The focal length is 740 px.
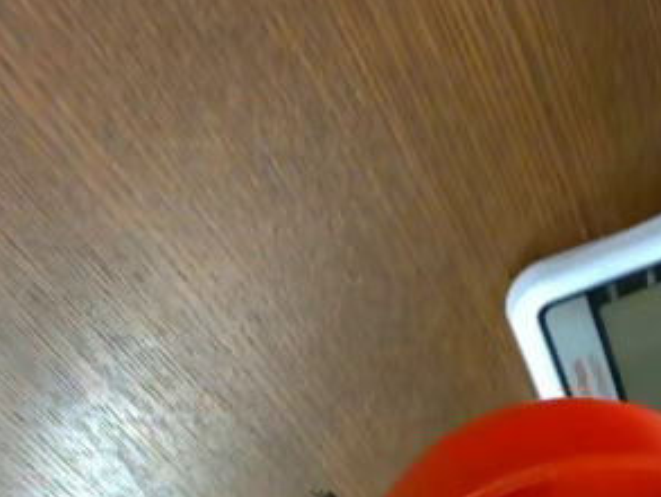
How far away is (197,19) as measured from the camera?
16.7cm

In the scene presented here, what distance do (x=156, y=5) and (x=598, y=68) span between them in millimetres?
108

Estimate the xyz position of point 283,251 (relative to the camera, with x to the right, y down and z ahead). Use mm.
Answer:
(-12, 1, 195)

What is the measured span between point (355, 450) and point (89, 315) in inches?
3.62

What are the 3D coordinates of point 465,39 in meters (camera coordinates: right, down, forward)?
(0.033, -0.050, 0.177)

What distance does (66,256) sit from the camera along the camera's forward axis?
7.38 inches

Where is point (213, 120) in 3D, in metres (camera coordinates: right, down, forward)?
(-0.027, -0.030, 0.178)

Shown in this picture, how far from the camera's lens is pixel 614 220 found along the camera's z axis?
8.08 inches

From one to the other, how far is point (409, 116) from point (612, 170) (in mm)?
61

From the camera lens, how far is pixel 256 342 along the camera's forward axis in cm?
20.7

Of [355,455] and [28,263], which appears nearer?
[28,263]

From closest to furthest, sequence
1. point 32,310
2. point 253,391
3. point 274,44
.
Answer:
1. point 274,44
2. point 32,310
3. point 253,391

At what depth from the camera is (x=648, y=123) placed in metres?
0.19

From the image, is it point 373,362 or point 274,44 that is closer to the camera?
point 274,44

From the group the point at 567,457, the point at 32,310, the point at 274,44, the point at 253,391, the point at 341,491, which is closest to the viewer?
the point at 567,457

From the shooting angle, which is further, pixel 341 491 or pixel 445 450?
pixel 341 491

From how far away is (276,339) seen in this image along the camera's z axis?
0.21m

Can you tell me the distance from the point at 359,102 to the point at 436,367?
0.09 metres

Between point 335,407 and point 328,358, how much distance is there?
0.73 inches

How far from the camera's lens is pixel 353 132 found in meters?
0.18

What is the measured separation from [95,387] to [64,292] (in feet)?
0.10

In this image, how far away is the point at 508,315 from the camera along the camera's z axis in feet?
0.66

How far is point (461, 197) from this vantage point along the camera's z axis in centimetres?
19.5
